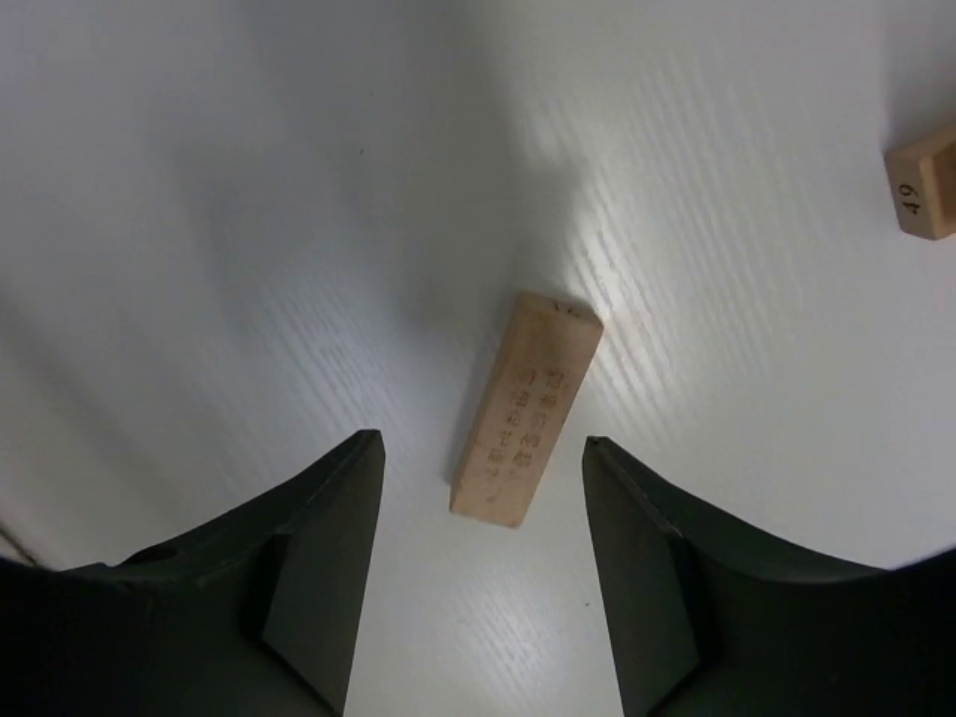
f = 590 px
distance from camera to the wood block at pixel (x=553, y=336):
16.7 cm
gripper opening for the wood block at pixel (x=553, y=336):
2.5 cm
